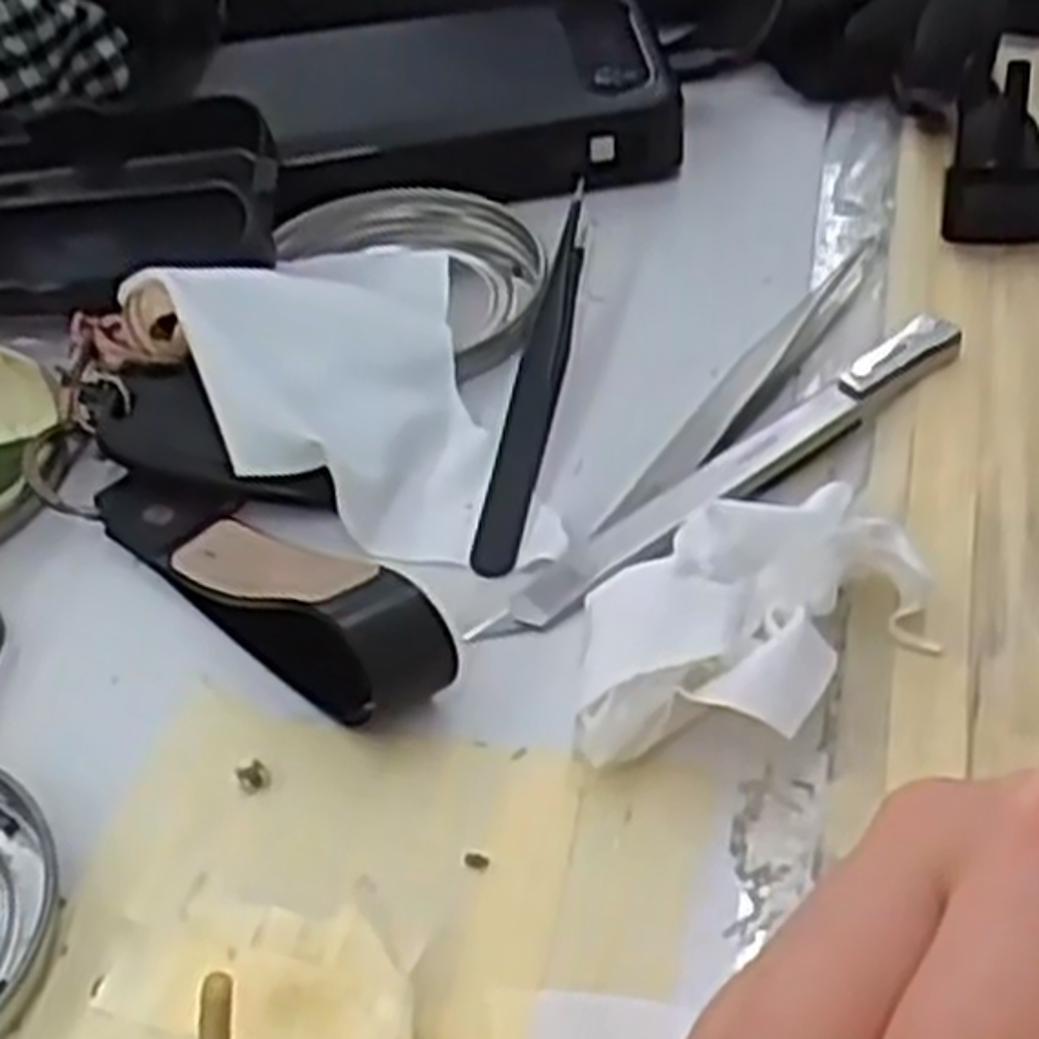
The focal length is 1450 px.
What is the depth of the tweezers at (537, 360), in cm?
35.6
